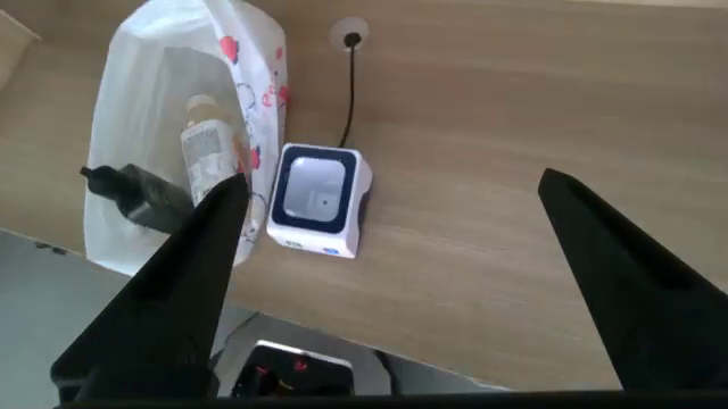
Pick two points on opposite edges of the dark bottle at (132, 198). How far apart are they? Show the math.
Physical span: about 5.1 cm
Endpoints: (124, 216), (146, 172)
Span in pixels = sqrt((146 - 124)^2 + (216 - 172)^2) = 49 px
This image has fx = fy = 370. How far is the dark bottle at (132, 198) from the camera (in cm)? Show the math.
Depth = focal length * physical span / span in pixels = 370 * 5.1 / 49 = 38.5 cm
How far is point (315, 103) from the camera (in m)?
0.50
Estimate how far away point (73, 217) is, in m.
0.52
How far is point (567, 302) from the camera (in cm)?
37.2
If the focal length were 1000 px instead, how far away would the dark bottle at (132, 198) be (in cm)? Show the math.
Depth = focal length * physical span / span in pixels = 1000 * 5.1 / 49 = 104.1 cm
